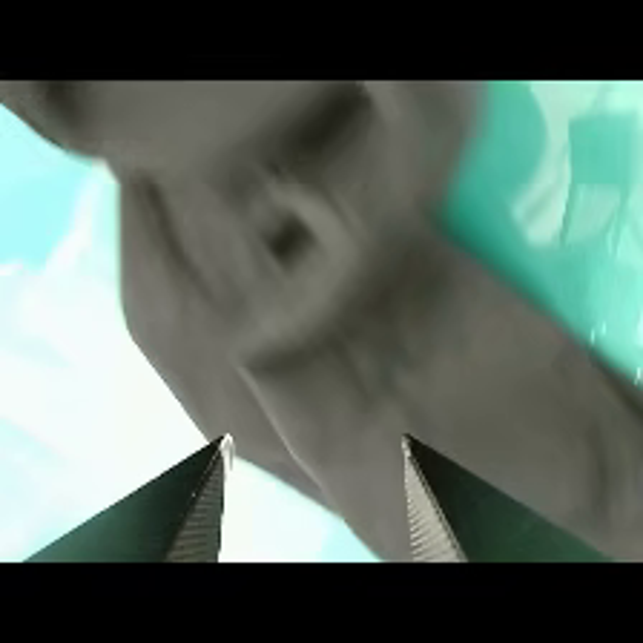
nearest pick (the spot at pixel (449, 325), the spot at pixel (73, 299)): The spot at pixel (449, 325)
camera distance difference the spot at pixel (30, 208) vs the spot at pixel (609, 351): 85 mm
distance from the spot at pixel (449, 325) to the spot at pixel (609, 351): 60 mm
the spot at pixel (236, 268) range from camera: 292 mm
